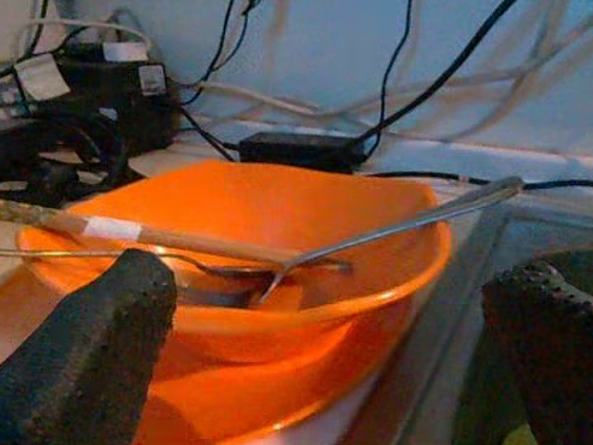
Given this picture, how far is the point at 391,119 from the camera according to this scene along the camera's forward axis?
0.436 m

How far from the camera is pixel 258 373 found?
8.29 inches

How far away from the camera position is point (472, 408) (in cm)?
22.6

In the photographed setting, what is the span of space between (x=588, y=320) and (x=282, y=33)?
506 millimetres

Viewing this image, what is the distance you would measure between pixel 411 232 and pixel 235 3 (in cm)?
41.9

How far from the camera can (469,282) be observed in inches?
11.88

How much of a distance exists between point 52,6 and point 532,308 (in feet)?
2.528

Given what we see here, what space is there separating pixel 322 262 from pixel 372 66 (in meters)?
0.296

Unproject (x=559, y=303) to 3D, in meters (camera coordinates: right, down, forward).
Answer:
(0.044, 0.014, 0.080)

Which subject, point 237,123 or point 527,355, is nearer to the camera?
point 527,355

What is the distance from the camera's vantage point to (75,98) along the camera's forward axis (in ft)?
1.806

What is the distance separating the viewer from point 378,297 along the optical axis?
0.158 meters

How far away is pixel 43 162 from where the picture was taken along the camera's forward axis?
1.440ft

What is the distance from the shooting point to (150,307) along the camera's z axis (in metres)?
0.083

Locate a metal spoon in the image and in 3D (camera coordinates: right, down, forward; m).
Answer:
(397, 229), at (0.047, 0.003, 0.226)

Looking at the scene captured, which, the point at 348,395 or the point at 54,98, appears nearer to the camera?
the point at 348,395

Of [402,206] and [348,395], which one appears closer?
[348,395]

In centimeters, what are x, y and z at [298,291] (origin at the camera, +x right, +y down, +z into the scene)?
(0.1, 3.8, 26.0)
